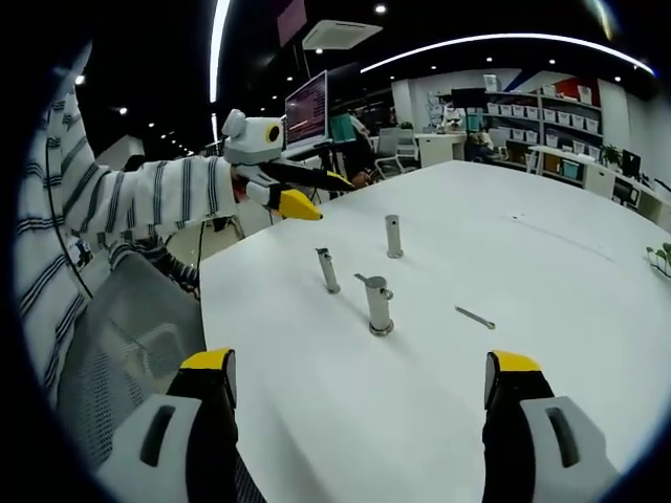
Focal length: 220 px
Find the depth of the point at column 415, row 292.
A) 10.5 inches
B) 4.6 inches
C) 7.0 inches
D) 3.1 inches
A
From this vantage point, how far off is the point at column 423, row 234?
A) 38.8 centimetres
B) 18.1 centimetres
A
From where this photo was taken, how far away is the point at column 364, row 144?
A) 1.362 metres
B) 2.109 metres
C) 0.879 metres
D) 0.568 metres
B
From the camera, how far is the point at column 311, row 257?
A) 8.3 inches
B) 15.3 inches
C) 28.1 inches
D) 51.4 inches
B
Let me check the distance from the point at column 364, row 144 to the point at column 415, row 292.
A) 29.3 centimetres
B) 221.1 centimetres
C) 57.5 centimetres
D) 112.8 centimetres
B
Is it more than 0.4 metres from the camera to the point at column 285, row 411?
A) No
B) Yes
A
